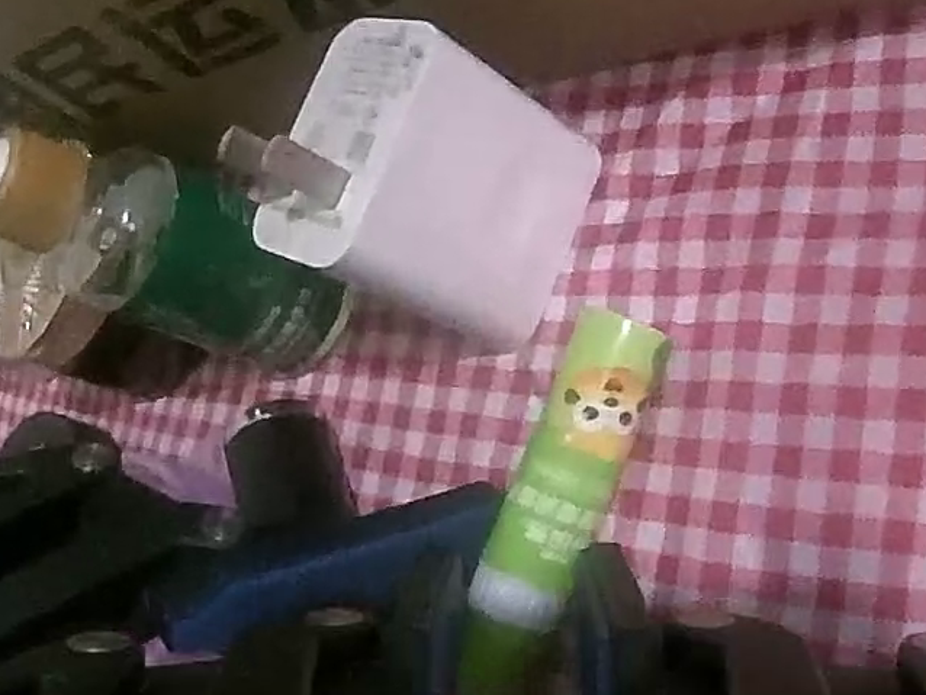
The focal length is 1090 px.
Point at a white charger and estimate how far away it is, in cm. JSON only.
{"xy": [420, 176], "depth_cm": 16.2}
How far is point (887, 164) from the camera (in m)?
0.155
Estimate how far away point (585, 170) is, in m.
0.187
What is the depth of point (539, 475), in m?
0.149
